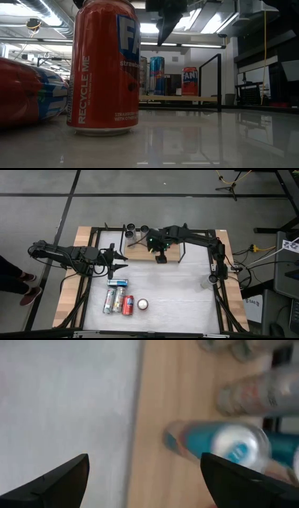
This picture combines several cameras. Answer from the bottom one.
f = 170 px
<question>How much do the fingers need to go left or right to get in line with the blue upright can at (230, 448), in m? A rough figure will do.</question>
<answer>0.08 m to the right</answer>
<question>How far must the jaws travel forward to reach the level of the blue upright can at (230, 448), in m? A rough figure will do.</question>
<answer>0.04 m</answer>
